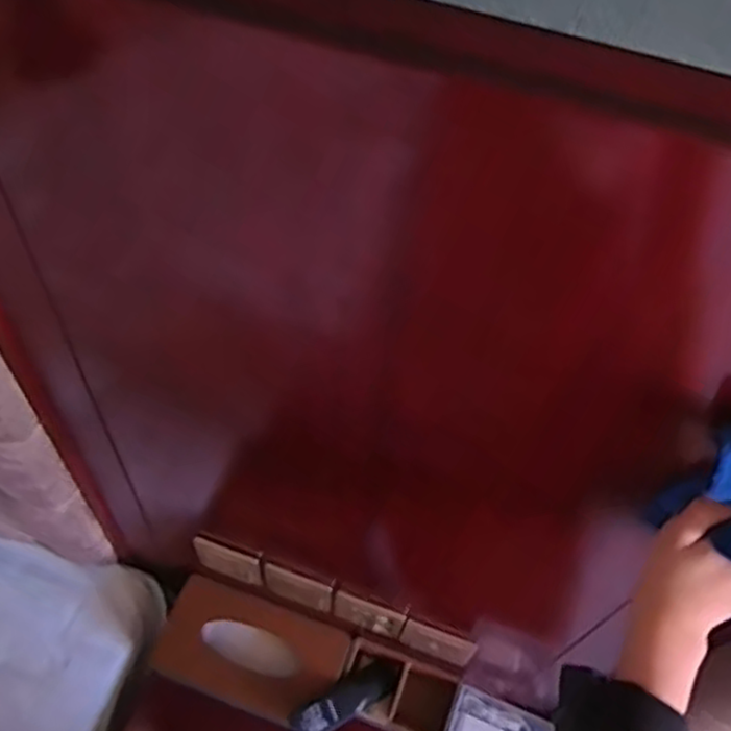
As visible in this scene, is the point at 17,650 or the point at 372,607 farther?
the point at 17,650

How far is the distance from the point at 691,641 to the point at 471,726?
0.579 meters

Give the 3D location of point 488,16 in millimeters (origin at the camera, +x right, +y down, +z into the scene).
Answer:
(57, -162, 333)

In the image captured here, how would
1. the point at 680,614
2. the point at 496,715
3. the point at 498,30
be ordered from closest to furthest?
1. the point at 498,30
2. the point at 680,614
3. the point at 496,715

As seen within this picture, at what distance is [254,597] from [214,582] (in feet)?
0.199

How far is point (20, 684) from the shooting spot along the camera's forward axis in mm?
1002

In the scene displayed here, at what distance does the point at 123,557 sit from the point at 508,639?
22.68 inches

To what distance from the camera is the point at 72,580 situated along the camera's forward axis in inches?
42.12

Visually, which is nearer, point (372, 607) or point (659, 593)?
point (659, 593)

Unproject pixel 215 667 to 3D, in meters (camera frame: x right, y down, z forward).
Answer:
(-0.204, 0.409, 0.989)

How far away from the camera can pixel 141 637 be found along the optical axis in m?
1.063

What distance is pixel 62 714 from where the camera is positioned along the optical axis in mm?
990

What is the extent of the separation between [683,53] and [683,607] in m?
0.339

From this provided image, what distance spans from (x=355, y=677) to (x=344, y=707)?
4.8 cm

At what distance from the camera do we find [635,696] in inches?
19.16

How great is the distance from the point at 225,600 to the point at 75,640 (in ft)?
0.738

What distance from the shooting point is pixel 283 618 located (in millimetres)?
1018

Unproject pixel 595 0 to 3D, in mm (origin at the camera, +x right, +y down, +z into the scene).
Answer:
(100, -158, 312)

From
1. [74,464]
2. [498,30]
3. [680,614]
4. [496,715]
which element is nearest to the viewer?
[498,30]

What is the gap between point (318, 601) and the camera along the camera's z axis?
0.905 metres

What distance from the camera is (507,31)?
1.119 ft

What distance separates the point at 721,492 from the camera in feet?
1.316
